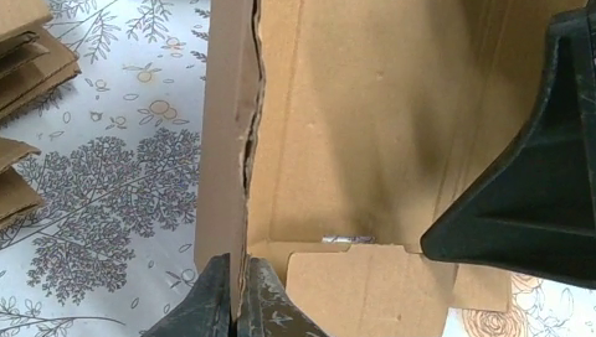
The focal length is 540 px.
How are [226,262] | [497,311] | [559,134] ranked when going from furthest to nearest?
[497,311] → [559,134] → [226,262]

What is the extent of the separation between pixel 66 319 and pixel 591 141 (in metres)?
0.226

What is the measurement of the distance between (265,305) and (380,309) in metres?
0.173

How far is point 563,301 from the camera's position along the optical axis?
12.31 inches

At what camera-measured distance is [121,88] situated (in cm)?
31.0

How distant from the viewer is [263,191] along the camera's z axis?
0.266m

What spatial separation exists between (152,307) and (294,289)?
0.229 feet

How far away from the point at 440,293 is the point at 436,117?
0.087 m

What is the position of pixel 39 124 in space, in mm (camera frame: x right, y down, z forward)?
(-143, -24, 285)

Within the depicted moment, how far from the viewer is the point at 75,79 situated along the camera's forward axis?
30.6 centimetres

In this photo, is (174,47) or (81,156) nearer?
(81,156)

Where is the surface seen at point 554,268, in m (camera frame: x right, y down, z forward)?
(0.101, 0.040, 0.219)

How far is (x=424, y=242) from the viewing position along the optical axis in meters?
0.251

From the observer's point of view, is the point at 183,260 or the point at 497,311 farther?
the point at 497,311

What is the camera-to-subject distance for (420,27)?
0.255m

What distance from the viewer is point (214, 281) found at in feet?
0.374

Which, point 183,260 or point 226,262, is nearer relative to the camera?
point 226,262

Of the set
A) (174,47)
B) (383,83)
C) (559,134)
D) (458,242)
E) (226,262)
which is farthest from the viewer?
(174,47)

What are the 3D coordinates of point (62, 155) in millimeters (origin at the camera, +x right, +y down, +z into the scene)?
(-127, -7, 279)

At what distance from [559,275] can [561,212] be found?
0.085 feet

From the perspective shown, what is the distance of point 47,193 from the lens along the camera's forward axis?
0.266m

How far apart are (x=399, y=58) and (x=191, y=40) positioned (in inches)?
5.77

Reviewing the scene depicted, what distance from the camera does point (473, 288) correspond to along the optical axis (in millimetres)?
286
